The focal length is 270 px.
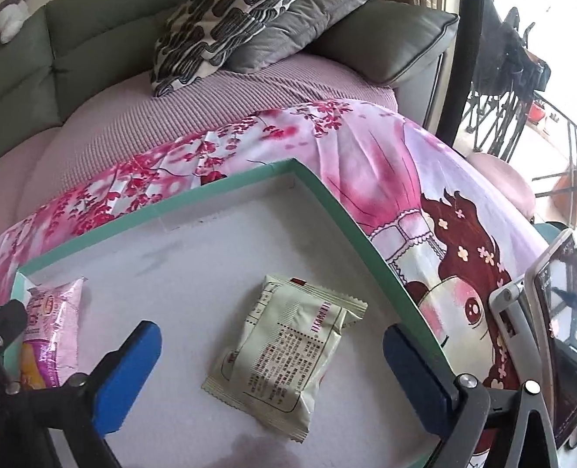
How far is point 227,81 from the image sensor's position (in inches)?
16.01

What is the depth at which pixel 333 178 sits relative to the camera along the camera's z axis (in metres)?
0.244

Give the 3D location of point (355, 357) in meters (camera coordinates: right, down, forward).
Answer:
(0.040, 0.072, 0.141)

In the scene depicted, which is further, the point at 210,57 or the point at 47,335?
the point at 210,57

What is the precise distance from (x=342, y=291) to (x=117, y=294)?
0.550ft

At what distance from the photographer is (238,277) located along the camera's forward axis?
18.1 cm

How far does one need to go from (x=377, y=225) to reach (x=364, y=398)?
12.8cm

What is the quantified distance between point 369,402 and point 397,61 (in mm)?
546

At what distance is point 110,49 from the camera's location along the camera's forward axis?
548 mm

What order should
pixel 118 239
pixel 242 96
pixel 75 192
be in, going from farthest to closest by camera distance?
pixel 242 96
pixel 75 192
pixel 118 239

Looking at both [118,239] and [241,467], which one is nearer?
[241,467]

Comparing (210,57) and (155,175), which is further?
(210,57)

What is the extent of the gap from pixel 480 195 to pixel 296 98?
0.317 m

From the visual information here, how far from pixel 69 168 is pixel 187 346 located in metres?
0.365

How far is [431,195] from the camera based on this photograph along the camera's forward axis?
8.85 inches

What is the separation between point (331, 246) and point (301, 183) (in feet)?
0.206

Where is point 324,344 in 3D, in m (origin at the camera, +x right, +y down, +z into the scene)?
(0.019, 0.057, 0.130)

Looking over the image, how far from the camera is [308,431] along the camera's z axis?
0.113m

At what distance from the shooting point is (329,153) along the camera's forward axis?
27.1 cm

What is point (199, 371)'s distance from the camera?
0.457 feet

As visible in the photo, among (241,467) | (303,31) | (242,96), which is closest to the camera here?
(241,467)

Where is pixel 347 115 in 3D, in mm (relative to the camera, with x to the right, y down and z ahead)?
(79, -155, 323)

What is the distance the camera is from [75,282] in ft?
0.501
